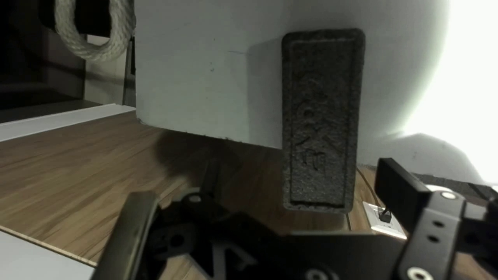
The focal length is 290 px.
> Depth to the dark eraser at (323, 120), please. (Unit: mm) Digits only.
181
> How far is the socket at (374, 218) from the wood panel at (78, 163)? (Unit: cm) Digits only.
77.8
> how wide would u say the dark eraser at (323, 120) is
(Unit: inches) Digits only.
1.9
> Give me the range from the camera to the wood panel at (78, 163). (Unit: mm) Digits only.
722
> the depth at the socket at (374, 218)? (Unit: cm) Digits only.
75.4
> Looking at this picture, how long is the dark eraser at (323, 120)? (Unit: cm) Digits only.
11.6
